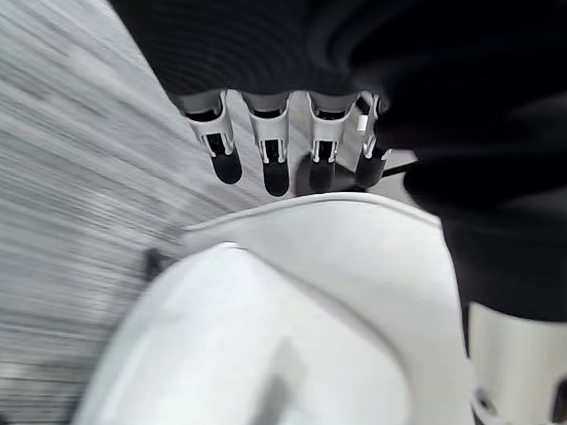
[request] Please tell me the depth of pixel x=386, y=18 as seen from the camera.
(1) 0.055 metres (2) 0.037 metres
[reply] 1
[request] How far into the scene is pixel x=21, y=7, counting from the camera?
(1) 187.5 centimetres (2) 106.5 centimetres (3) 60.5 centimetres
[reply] 3
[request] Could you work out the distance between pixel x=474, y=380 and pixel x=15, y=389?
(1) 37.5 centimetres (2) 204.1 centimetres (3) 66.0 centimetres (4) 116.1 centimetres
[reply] 3
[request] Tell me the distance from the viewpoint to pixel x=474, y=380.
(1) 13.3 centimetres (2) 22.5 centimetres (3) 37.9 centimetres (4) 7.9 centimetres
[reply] 4
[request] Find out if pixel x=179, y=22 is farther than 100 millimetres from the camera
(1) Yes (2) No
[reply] 2
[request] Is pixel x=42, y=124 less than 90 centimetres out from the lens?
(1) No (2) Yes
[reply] 2
